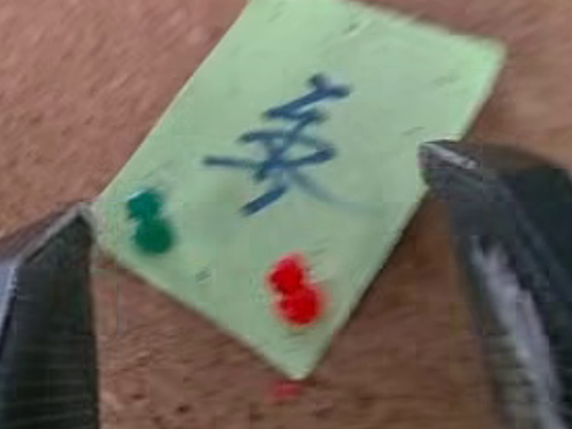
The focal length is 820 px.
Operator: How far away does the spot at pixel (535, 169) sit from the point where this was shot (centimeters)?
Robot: The spot at pixel (535, 169) sits about 8.8 cm away.
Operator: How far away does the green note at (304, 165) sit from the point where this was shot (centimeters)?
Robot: The green note at (304, 165) sits about 15.8 cm away.
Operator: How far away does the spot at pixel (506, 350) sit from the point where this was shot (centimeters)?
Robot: The spot at pixel (506, 350) sits about 8.3 cm away.
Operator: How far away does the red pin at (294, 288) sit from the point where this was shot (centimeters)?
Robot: The red pin at (294, 288) sits about 14.6 cm away.
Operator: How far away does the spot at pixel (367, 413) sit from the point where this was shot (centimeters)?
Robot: The spot at pixel (367, 413) sits about 13.8 cm away.
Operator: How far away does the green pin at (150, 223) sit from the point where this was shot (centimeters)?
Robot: The green pin at (150, 223) sits about 15.3 cm away.
